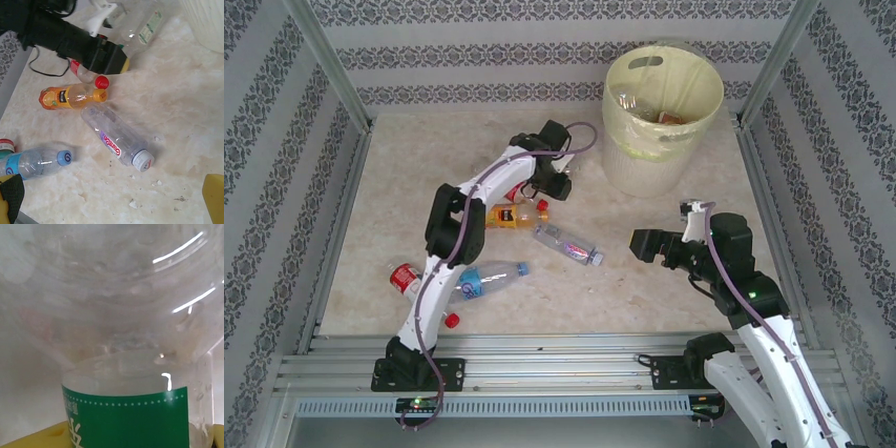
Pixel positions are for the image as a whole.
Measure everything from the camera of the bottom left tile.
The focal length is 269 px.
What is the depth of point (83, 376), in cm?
6.2
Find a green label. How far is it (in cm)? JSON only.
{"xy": [129, 436], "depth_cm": 5.8}
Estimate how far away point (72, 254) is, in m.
0.103
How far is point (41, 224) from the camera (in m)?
0.102
